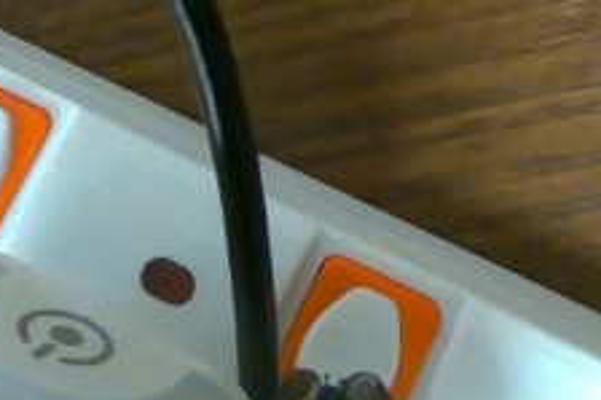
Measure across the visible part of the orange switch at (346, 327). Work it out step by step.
True span: about 1.5 cm
Edges: (301, 306), (422, 364)
Span in the image = sqrt((422 - 301)^2 + (364 - 306)^2) = 134 px
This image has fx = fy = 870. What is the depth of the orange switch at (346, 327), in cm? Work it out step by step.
Distance from the camera = focal length * true span / span in the image = 870 * 1.5 / 134 = 9.7 cm
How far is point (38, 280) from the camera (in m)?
0.090
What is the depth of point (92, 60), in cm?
13.0
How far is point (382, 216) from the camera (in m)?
0.117
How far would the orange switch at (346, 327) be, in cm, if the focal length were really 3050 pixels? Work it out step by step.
Distance from the camera = focal length * true span / span in the image = 3050 * 1.5 / 134 = 34.1 cm
